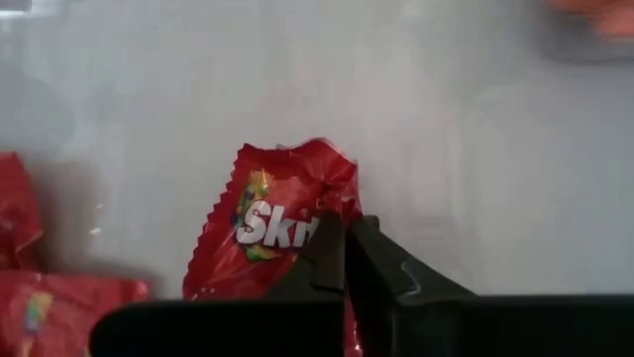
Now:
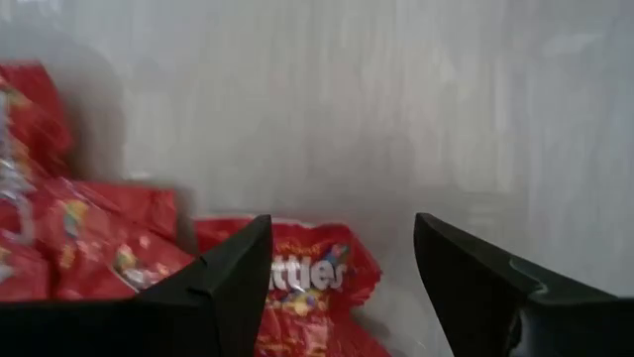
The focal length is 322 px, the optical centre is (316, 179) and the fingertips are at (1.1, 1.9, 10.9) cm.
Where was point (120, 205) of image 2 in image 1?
[89, 298]
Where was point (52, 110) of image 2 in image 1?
[24, 201]
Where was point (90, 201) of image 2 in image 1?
[56, 294]
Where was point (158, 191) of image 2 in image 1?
[130, 283]
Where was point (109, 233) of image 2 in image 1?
[75, 329]
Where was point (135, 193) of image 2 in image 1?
[106, 285]
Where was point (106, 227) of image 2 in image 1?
[72, 322]
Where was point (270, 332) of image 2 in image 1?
out of view
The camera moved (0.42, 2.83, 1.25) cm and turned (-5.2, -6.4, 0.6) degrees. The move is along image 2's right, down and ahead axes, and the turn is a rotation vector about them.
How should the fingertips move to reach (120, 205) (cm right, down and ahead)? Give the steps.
Same point in image 1: (89, 298)
Lens distortion: small
Corrected for the turn = (89, 298) rotated by (5.2, 6.4, -0.6) degrees = (145, 261)
Shift in y = 261 − 205 = 56 px
Pixels from centre = 261 − 179 = 82 px
Depth = (focal length × move down − pixels from centre × move ahead) ÷ shift = (322 × 2.83 − 82 × 1.25) ÷ 56 = (911.26 − 102.5) ÷ 56 = 808.76 ÷ 56 = 14.4 cm
Right of the camera = (x − centre x) × depth ÷ focal length = (120 − 316) × 14.4 ÷ 322 = -8.8 cm
Down from the camera = (y − centre y) × depth ÷ focal length = (205 − 179) × 14.4 ÷ 322 = 1.2 cm
Offset = (right, down, depth) − fingertips = (-8.8, 1.2, 14.4) − (1.1, 1.9, 10.9) = (-9.9, -0.7, 3.5) cm
Between the fingers? no
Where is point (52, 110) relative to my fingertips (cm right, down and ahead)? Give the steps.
Same point in image 1: (24, 201)
Lens distortion: small
Corrected for the turn = (24, 201) rotated by (5.2, 6.4, -0.6) degrees = (84, 174)
Shift in y = 174 − 110 = 64 px
Pixels from centre = 174 − 179 = -5 px
Depth = (focal length × move down − pixels from centre × move ahead) ÷ shift = (322 × 2.83 − (-5) × 1.25) ÷ 64 = (911.26 − (-6.25)) ÷ 64 = 917.51 ÷ 64 = 14.3 cm
Right of the camera ≈ -11.9 cm
Down from the camera ≈ -3.1 cm
Offset = (right, down, depth) − fingertips = (-11.9, -3.1, 14.3) − (1.1, 1.9, 10.9) = (-13.0, -5.0, 3.4) cm
Between the fingers? no
